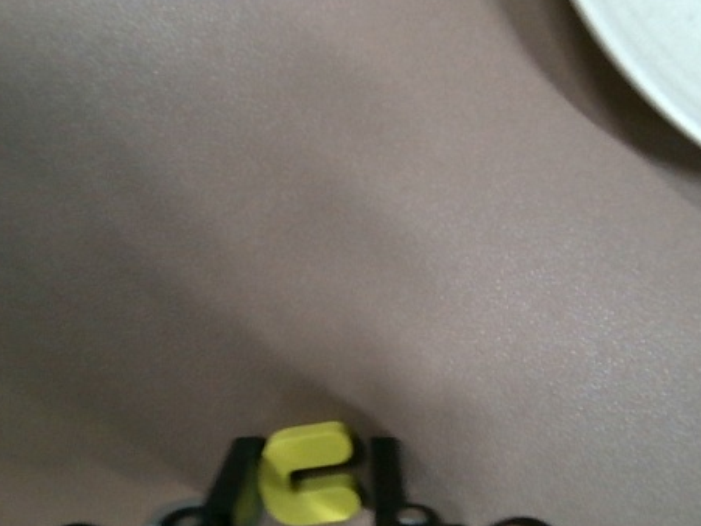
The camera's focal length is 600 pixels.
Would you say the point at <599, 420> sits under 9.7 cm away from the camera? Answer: no
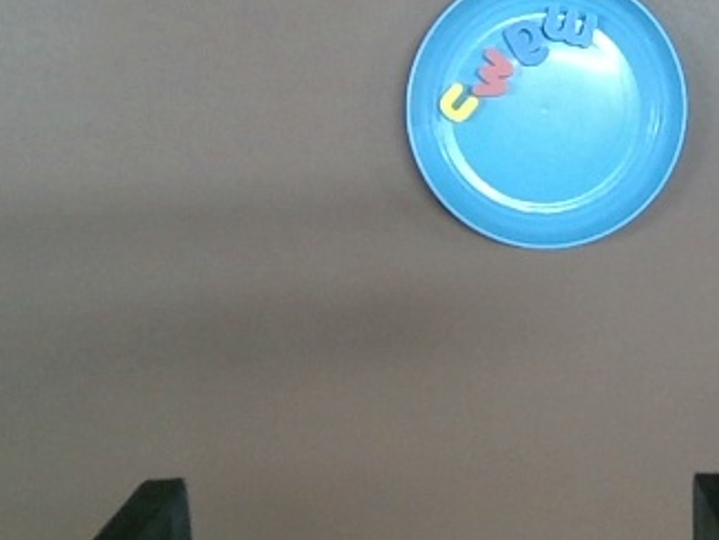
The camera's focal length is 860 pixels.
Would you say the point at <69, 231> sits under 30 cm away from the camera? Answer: no
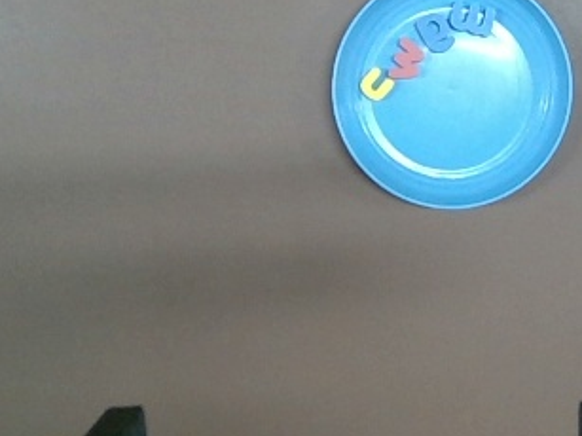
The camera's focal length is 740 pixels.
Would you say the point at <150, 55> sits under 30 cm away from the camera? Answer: no
